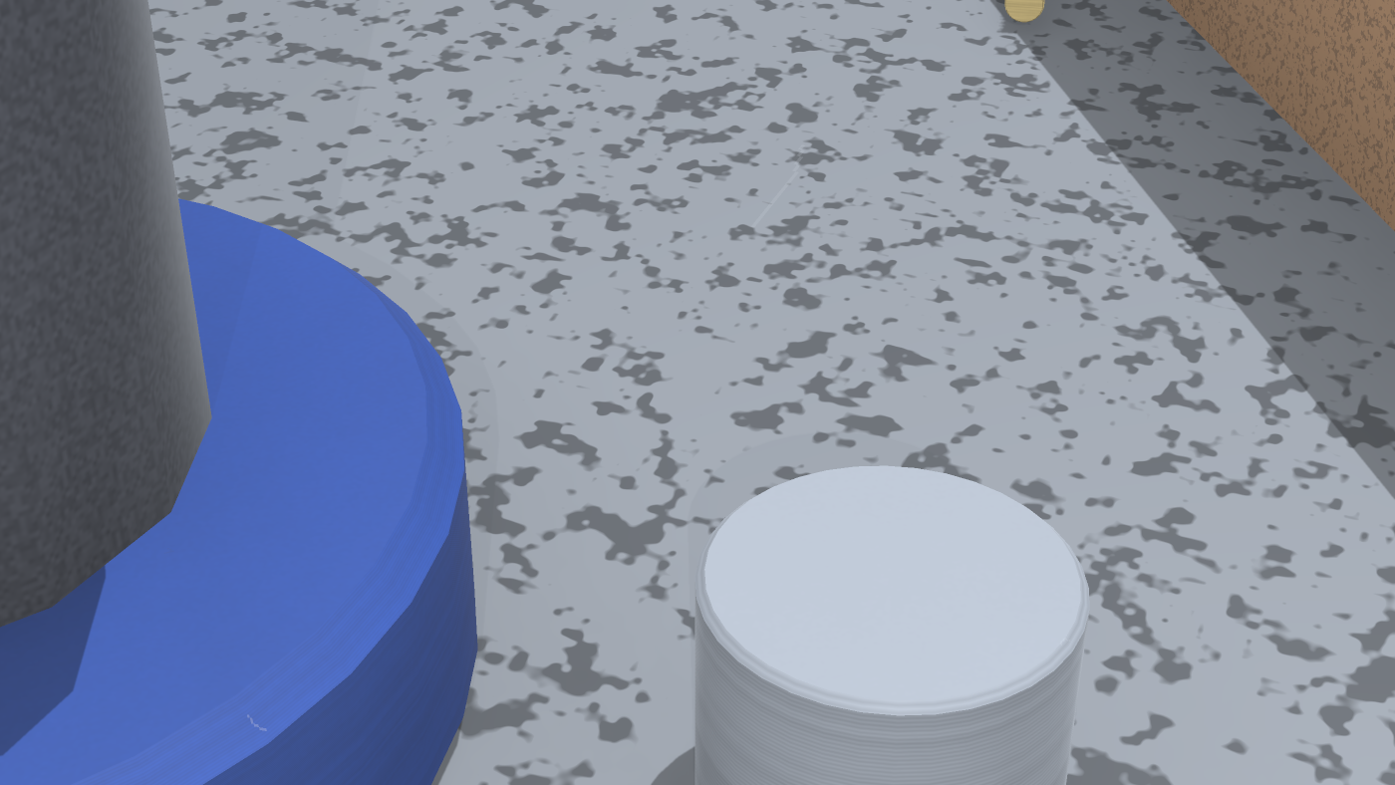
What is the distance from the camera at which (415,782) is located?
0.232 m

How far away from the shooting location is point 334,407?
0.803 ft

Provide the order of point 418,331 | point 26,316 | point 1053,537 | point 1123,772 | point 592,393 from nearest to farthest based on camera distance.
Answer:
point 26,316, point 1053,537, point 1123,772, point 418,331, point 592,393

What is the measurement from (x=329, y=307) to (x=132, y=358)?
0.051 meters

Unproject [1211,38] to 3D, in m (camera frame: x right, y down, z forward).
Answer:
(0.102, -0.070, 0.414)

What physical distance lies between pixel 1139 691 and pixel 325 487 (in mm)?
101

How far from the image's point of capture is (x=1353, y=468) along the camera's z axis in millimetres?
295

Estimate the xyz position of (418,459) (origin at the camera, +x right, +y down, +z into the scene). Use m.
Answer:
(-0.031, 0.008, 0.236)

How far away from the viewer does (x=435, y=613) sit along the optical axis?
0.755ft

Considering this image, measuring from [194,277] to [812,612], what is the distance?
0.335 ft

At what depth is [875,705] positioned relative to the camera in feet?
0.663

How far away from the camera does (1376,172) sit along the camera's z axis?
1.167 ft

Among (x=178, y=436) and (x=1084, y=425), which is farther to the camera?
(x=1084, y=425)

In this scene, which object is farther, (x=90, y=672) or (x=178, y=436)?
(x=178, y=436)

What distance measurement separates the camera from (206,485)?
9.12 inches

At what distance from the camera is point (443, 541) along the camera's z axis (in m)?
0.230

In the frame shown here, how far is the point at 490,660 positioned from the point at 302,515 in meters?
0.042

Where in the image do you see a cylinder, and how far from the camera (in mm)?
[886,636], 210 mm
